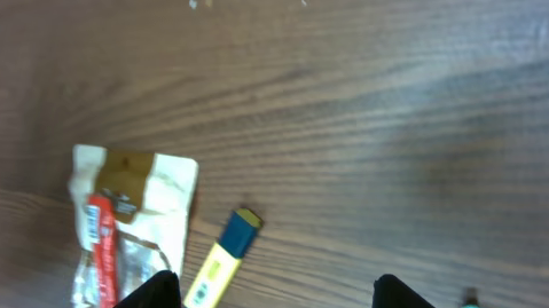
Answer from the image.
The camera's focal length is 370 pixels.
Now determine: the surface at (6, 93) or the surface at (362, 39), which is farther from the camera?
The surface at (6, 93).
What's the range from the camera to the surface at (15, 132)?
43.9 cm.
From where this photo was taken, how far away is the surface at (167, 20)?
31.0 cm.
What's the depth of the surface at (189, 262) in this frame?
33.3 cm.
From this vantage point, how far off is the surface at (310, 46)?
25.5 cm.
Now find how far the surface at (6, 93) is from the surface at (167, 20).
26.3 cm.
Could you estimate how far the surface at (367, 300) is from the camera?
25.9 cm.
